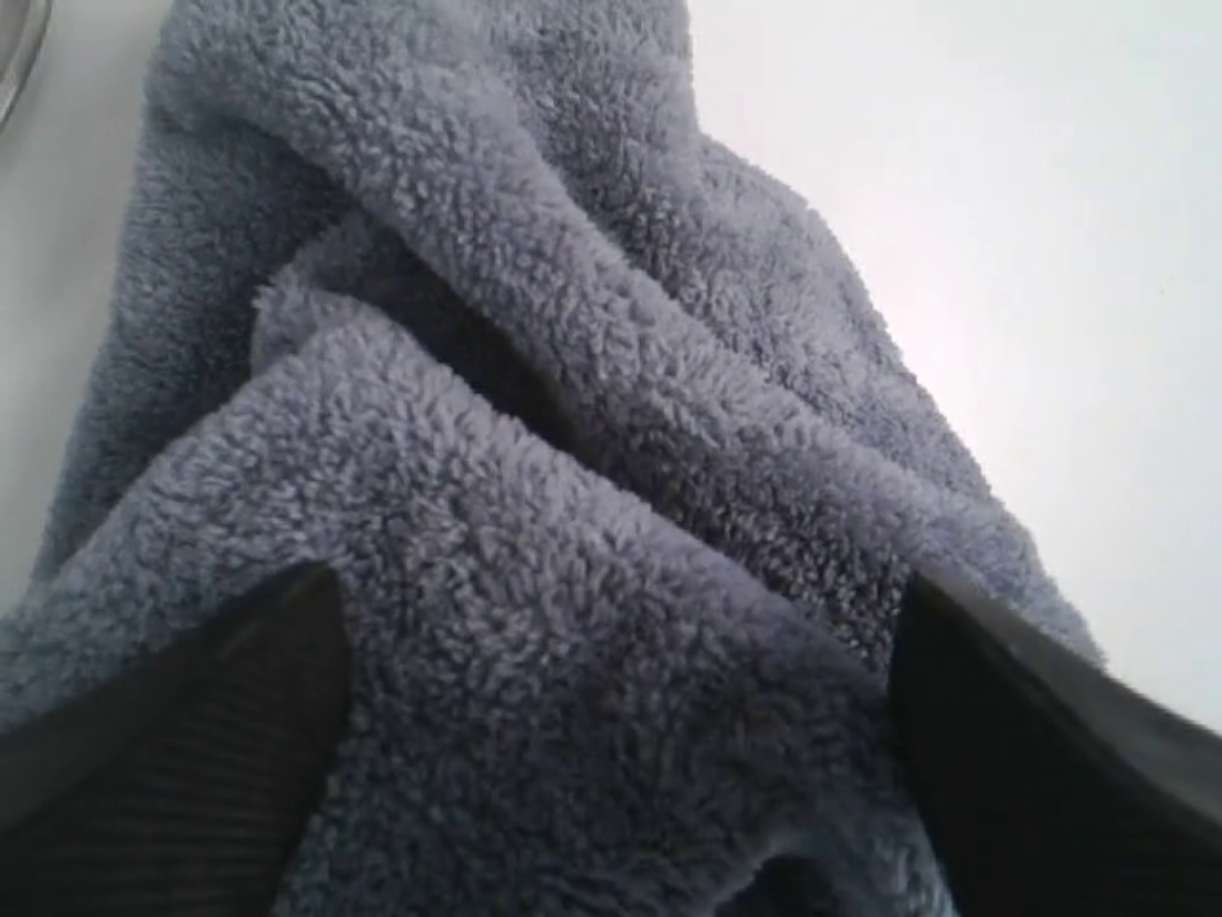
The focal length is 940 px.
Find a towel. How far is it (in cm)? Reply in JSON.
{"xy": [468, 335], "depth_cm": 15.0}
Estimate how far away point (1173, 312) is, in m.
0.319
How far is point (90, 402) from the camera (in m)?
0.179
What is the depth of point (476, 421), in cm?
12.7
